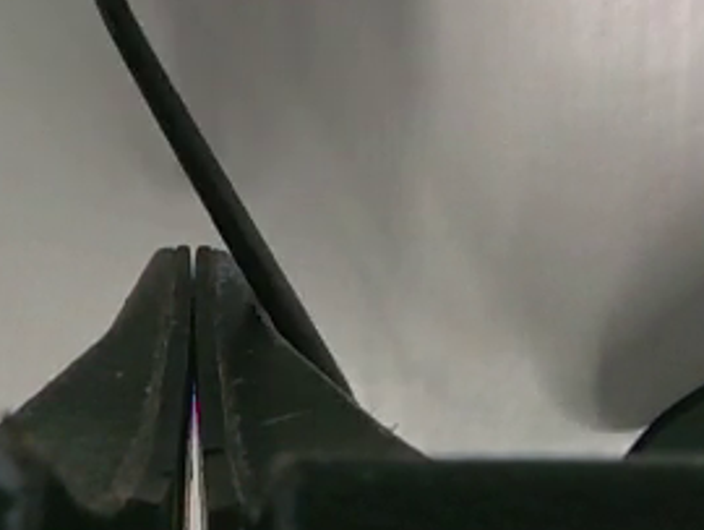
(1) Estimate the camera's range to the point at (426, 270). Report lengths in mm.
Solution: approximately 159 mm
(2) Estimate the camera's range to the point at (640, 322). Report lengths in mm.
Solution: approximately 161 mm
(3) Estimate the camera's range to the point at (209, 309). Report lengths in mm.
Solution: approximately 113 mm
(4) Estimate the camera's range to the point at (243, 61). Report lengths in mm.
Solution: approximately 144 mm
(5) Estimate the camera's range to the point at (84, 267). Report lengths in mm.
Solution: approximately 164 mm
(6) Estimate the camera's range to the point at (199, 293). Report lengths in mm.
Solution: approximately 119 mm
